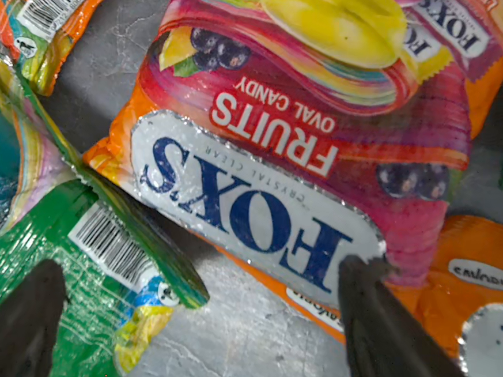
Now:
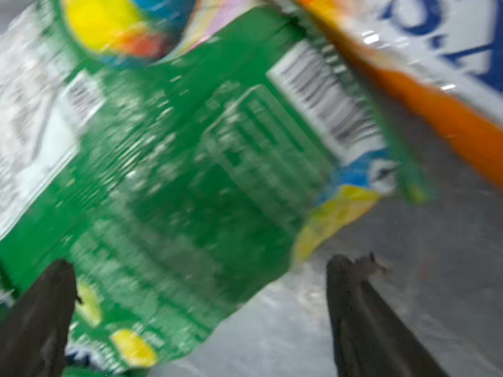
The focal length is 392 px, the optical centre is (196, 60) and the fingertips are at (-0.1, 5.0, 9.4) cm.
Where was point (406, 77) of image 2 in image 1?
[168, 218]
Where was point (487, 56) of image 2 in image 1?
[204, 202]
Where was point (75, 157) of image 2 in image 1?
out of view
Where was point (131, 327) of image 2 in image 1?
out of view
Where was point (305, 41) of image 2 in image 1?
[96, 204]
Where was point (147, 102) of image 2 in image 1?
out of view
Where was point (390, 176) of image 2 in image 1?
[171, 294]
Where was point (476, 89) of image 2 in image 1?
[204, 225]
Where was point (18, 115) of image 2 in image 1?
out of view
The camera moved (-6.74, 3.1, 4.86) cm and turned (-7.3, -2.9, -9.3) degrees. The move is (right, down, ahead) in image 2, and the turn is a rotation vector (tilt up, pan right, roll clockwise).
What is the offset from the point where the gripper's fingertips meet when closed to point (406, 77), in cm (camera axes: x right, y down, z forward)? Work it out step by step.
Match in image 1: (168, 218)
Lens distortion: small
Without the rotation = (168, 218) rotated by (7.3, 2.9, 9.3) degrees = (168, 158)
Disparity in x = 168 - 406 = -238 px
Pixels from centre = 168 - 196 = -28 px
Depth = (focal length * move right - pixels from centre * move ahead) / disparity = (392 * (-6.74) - (-28) * 4.86) / (-238) = (-2642.08 - (-136.08)) / (-238) = -2506 / (-238) = 10.5 cm
Right of the camera = (x - centre x) * depth / focal length = (406 - 196) * 10.5 / 392 = 5.6 cm
Down from the camera = (y - centre y) * depth / focal length = (77 - 60) * 10.5 / 392 = 0.5 cm
From the fingertips = (right, down, depth) - fingertips = (5.6, 0.5, 10.5) - (-0.1, 5.0, 9.4) = (5.7, -4.5, 1.1) cm
If I closed now, would that point be between the fingertips? no
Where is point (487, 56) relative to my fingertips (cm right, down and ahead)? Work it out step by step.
Match in image 1: (204, 202)
Lens distortion: small
Without the rotation = (204, 202) rotated by (7.3, 2.9, 9.3) degrees = (205, 149)
Disparity in x = 205 - 487 = -282 px
Pixels from centre = 205 - 196 = 9 px
Depth = (focal length * move right - pixels from centre * move ahead) / disparity = (392 * (-6.74) - 9 * 4.86) / (-282) = (-2642.08 - 43.74) / (-282) = -2685.82 / (-282) = 9.5 cm
Right of the camera = (x - centre x) * depth / focal length = (487 - 196) * 9.5 / 392 = 7.1 cm
Down from the camera = (y - centre y) * depth / focal length = (56 - 60) * 9.5 / 392 = -0.1 cm
From the fingertips = (right, down, depth) - fingertips = (7.1, -0.1, 9.5) - (-0.1, 5.0, 9.4) = (7.2, -5.1, 0.1) cm
If I closed now, would that point be between the fingertips? no
